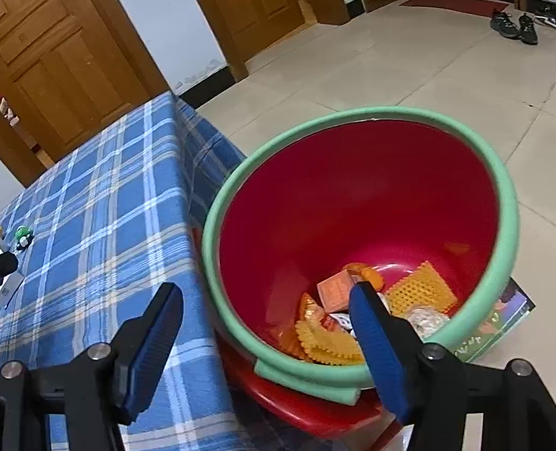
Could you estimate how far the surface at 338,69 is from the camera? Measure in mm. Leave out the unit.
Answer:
1500
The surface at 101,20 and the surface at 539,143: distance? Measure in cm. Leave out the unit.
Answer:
207.1
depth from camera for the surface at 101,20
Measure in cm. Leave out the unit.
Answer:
130.0
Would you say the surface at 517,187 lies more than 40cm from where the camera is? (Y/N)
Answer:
Y
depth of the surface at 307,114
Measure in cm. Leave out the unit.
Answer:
131.8
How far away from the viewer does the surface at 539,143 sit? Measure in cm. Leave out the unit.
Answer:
79.5
